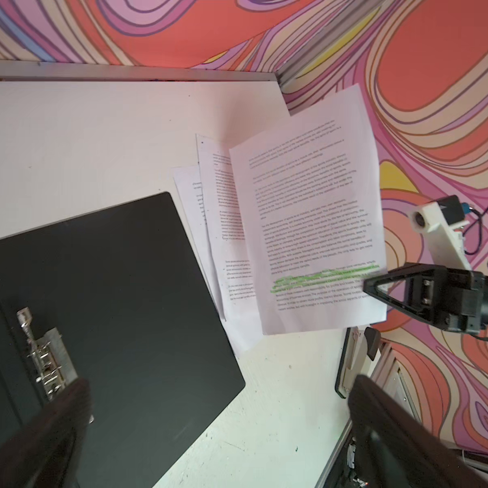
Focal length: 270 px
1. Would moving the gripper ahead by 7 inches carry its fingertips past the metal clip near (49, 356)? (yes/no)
Yes.
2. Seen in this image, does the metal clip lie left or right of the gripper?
Left.
